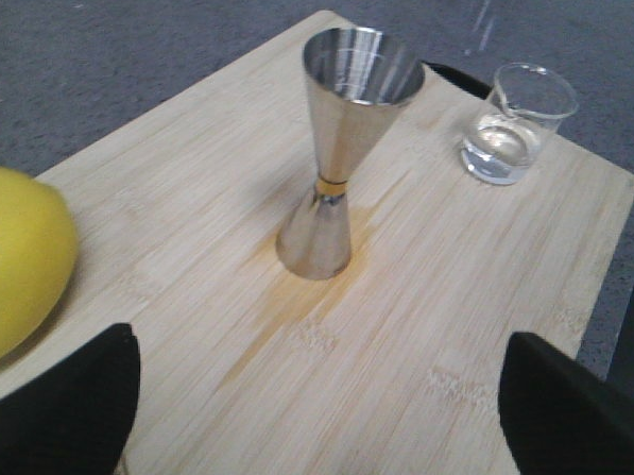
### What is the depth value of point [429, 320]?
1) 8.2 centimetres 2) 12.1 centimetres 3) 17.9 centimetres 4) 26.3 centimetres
4)

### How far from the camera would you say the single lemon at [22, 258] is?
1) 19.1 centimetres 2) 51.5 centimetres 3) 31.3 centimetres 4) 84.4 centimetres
1)

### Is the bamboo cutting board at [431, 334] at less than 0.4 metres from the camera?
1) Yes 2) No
1)

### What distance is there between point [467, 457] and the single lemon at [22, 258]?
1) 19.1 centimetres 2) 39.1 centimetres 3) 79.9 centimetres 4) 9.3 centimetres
1)

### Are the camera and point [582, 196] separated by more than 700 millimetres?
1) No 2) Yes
1)

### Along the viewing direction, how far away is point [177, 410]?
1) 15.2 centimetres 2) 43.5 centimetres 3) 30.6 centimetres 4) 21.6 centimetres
4)

